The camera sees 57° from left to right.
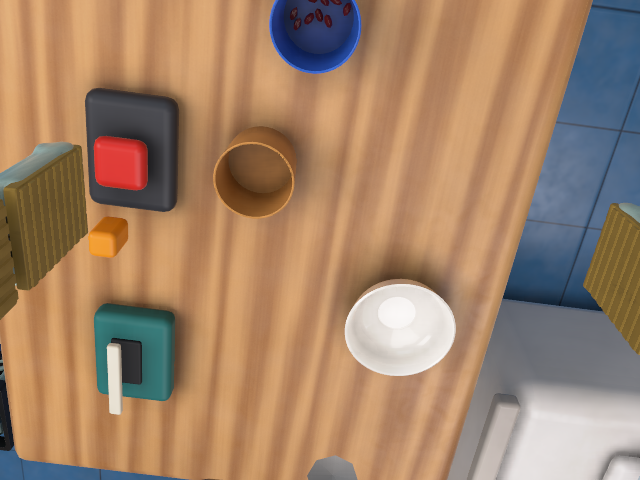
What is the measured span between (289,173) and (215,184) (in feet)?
0.282

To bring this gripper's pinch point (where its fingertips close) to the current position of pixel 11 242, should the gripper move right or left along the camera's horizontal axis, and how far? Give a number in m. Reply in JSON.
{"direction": "left", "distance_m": 0.094}

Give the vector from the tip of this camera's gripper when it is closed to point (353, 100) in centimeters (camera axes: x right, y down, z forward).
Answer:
(2.5, -12.9, 37.7)

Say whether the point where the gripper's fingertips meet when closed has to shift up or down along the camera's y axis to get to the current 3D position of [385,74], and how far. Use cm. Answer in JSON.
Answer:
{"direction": "up", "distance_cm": 15.1}

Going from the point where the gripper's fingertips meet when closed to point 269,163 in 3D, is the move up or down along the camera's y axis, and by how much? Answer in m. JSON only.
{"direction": "up", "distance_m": 0.070}

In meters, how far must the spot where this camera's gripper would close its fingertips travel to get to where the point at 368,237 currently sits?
0.444

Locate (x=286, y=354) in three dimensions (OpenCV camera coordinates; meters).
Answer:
(-0.041, 0.139, 0.719)

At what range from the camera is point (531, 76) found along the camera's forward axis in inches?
22.29

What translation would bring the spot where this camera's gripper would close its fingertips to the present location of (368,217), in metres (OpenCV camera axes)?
(0.044, -0.016, 0.431)

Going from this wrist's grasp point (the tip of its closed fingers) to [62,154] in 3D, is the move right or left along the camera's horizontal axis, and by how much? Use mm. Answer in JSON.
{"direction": "left", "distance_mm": 88}

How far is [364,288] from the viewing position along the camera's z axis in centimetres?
67.4

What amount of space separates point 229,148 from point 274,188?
8.8 centimetres

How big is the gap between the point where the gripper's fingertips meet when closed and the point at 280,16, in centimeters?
37.1

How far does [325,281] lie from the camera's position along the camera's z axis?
672mm

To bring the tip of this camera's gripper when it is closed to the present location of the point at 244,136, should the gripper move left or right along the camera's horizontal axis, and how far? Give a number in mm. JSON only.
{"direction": "left", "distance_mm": 79}

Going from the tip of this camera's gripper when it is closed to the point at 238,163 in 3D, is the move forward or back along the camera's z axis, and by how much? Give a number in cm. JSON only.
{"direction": "forward", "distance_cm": 40.0}

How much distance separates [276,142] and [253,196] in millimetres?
74

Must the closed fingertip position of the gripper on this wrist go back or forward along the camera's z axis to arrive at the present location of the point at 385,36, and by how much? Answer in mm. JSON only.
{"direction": "forward", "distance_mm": 350}

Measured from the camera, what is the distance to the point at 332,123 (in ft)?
1.945

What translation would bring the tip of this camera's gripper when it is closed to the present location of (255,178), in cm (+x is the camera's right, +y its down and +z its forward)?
(-7.4, -5.5, 40.7)
